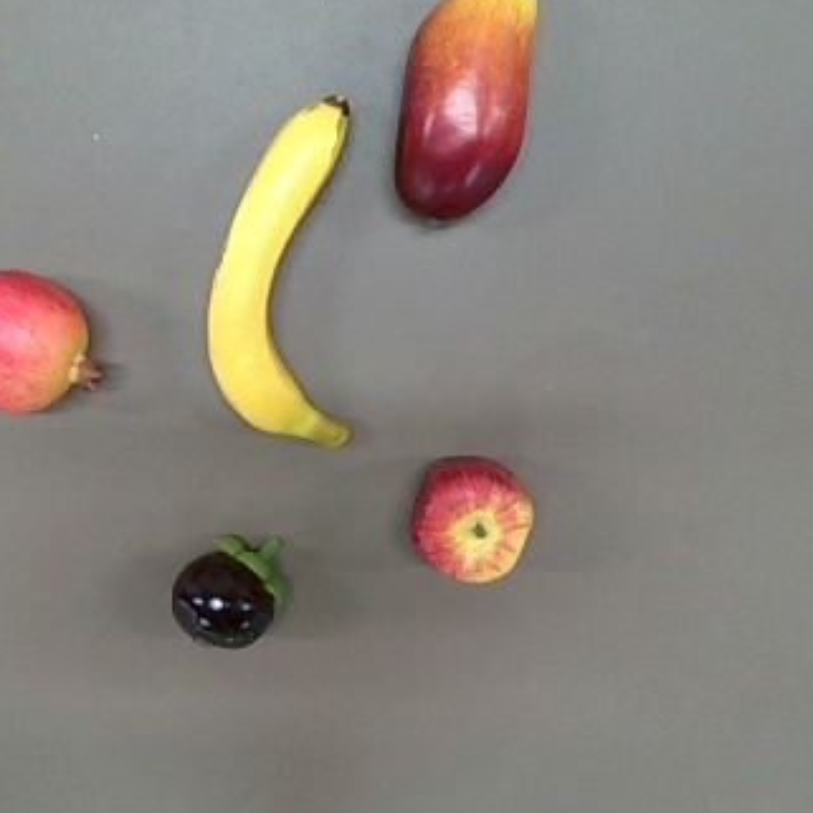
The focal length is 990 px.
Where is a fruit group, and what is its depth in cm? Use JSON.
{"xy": [464, 92], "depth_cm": 47.7}
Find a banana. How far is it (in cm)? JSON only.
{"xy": [257, 383], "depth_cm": 54.5}
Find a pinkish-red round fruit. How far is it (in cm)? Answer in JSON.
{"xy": [16, 333], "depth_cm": 51.1}
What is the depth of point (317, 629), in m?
0.624
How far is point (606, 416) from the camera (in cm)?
57.7
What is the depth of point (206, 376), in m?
0.578
